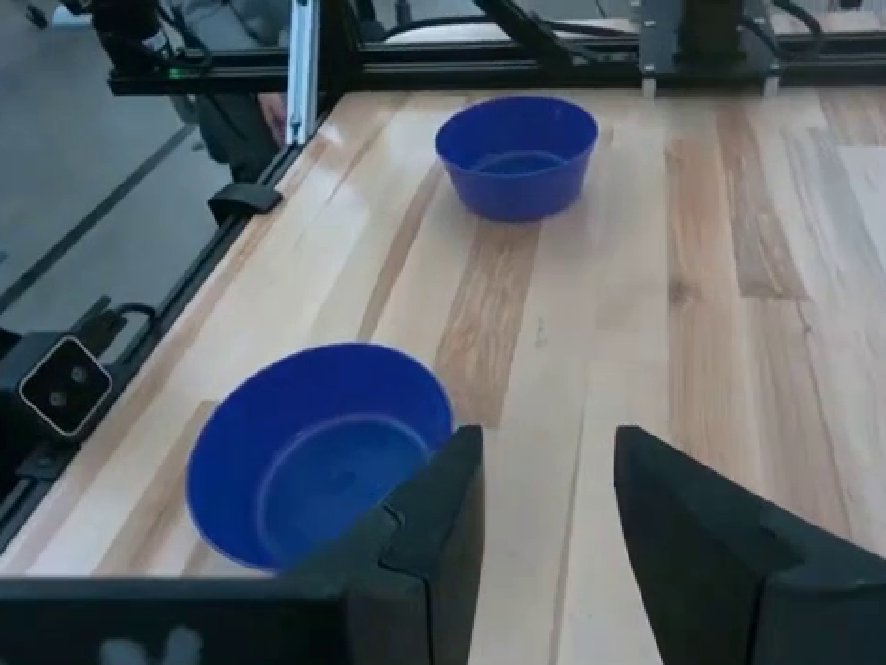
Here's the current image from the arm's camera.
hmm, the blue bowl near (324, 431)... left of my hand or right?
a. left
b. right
a.
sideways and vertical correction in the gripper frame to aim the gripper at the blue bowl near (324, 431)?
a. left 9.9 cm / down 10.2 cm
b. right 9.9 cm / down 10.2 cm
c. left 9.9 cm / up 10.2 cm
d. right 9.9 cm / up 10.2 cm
a.
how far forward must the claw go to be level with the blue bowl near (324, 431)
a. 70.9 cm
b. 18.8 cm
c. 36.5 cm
b.
